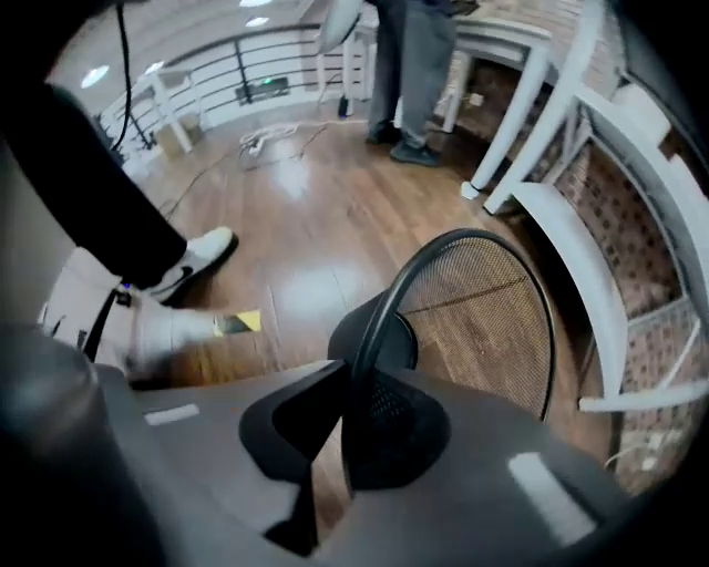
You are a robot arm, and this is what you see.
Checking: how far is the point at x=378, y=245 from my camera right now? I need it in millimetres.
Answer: 484 millimetres, roughly.
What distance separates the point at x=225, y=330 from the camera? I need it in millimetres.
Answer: 368 millimetres, roughly.
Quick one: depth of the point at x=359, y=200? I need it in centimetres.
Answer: The depth is 54.9 centimetres.
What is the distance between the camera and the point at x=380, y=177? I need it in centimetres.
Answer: It's roughly 60.9 centimetres from the lens.
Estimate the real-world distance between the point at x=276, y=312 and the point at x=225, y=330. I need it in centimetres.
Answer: Estimated: 15.6 centimetres.
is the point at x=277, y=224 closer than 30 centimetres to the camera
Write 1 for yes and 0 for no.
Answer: 0
